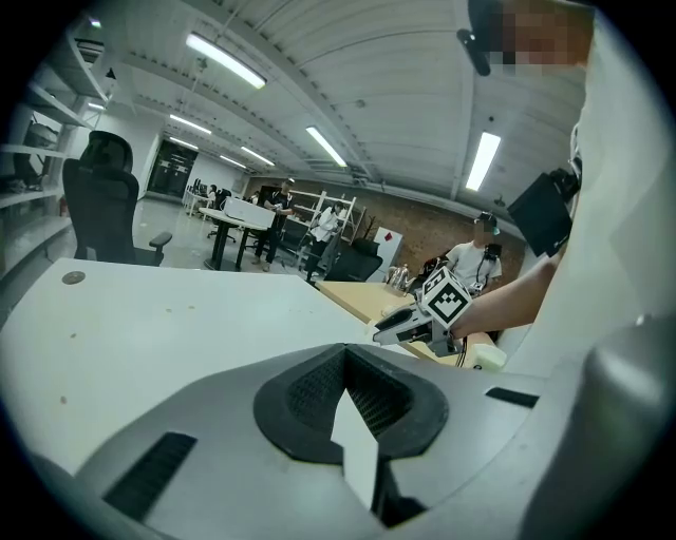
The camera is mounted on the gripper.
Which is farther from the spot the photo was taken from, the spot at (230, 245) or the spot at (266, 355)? spot at (230, 245)
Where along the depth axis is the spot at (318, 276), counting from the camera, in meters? 3.53
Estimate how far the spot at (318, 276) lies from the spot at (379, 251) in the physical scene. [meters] 1.44
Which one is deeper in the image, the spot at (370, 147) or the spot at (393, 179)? spot at (393, 179)
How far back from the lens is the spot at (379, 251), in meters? 3.18
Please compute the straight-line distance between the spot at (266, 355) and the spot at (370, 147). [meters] 3.56
